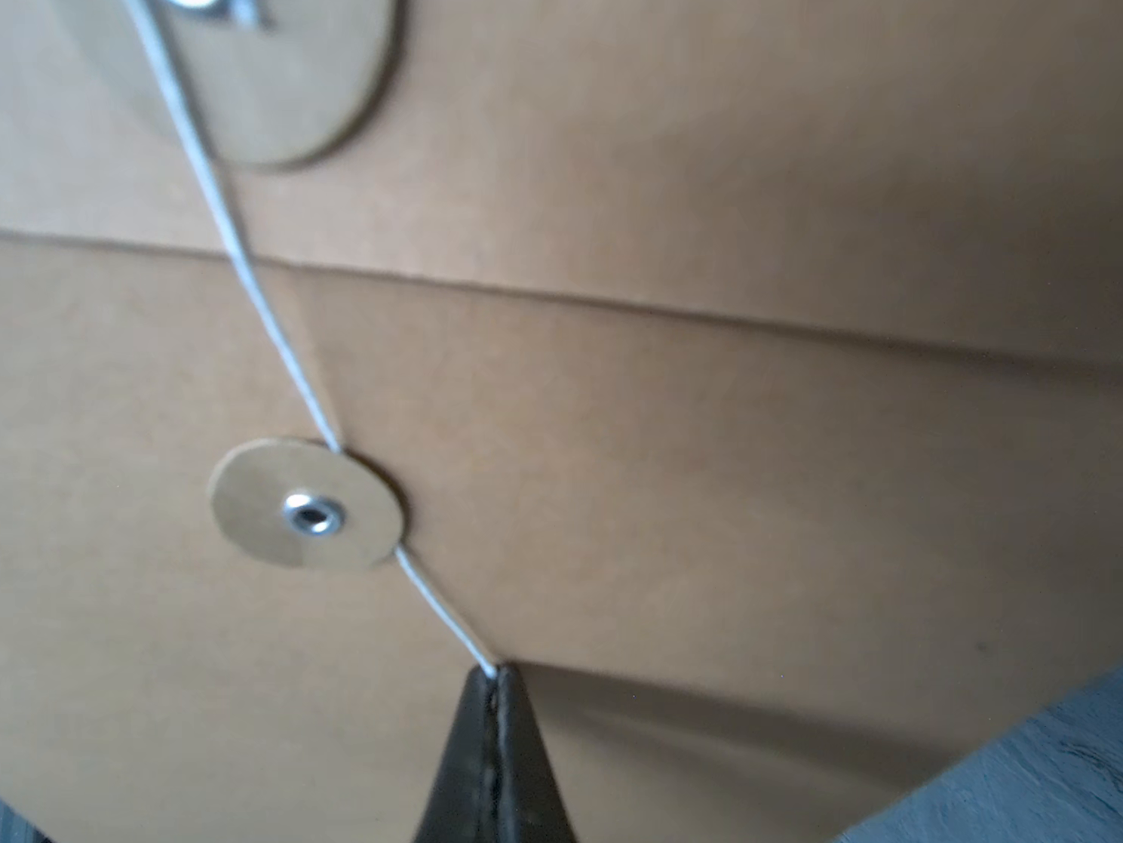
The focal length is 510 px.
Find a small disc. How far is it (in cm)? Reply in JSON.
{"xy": [305, 507], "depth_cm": 7.2}
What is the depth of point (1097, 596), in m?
0.068
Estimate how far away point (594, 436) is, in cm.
6.3
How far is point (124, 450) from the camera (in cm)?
7.7
